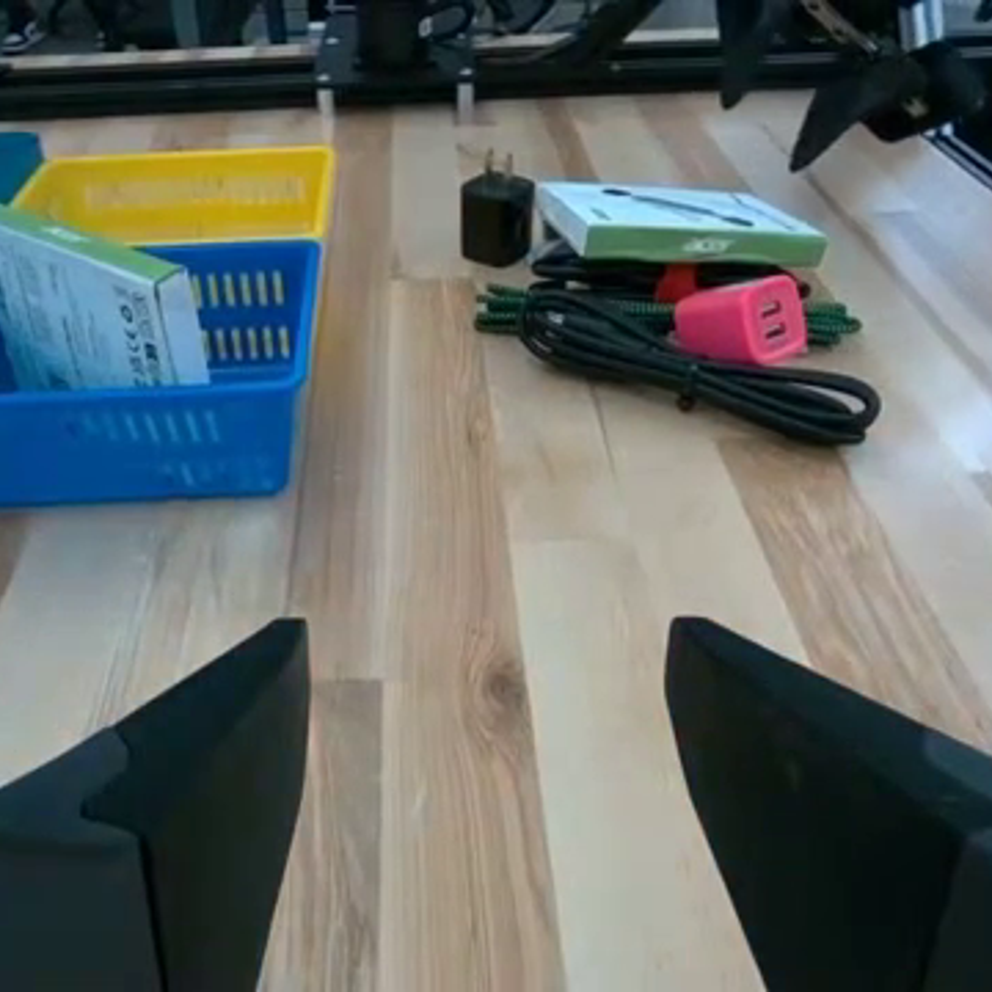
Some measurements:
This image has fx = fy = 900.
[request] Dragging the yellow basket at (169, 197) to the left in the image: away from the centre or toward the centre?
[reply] away from the centre
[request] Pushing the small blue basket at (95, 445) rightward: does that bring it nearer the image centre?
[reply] yes
